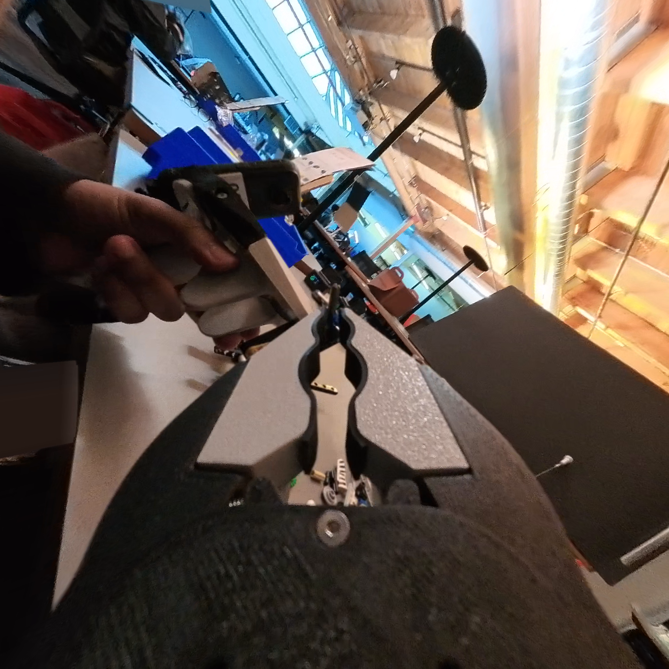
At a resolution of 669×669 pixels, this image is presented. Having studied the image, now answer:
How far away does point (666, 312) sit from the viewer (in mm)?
3336

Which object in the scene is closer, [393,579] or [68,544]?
[393,579]

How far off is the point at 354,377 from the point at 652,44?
138.94 inches

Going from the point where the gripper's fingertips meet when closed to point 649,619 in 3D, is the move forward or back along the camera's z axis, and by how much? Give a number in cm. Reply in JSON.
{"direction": "forward", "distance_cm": 299.7}

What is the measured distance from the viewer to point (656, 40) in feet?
6.402

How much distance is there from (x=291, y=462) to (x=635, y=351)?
20.807 feet

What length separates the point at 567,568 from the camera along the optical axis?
4.8cm

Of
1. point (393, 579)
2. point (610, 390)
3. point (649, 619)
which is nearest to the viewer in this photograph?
point (393, 579)

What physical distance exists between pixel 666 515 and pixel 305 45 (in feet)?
23.165

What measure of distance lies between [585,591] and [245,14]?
6.966 metres

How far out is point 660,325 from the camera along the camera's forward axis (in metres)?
3.946

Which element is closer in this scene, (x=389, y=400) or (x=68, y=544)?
(x=389, y=400)

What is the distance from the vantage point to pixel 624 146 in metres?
2.738

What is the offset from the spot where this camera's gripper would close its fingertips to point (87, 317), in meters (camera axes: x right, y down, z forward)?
(-0.150, 0.004, 0.017)

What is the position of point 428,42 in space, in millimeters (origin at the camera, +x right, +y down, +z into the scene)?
(1169, -3624, 3482)

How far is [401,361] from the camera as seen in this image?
9.6cm

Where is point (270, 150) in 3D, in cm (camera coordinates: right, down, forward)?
(-113.6, -325.5, 496.2)

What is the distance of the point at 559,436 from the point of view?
1.511 ft

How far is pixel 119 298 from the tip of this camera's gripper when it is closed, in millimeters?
129

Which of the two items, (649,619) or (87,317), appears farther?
(649,619)

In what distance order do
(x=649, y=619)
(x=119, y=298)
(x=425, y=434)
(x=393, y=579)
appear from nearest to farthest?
(x=393, y=579)
(x=425, y=434)
(x=119, y=298)
(x=649, y=619)

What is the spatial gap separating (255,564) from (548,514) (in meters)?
0.056

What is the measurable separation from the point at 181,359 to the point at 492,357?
0.552m

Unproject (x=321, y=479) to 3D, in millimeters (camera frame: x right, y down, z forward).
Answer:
(-14, 148, 286)

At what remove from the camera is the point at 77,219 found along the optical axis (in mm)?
167

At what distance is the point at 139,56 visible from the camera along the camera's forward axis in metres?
1.171

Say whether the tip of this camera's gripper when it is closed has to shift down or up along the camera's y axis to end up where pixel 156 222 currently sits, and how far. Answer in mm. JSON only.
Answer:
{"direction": "up", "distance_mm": 51}
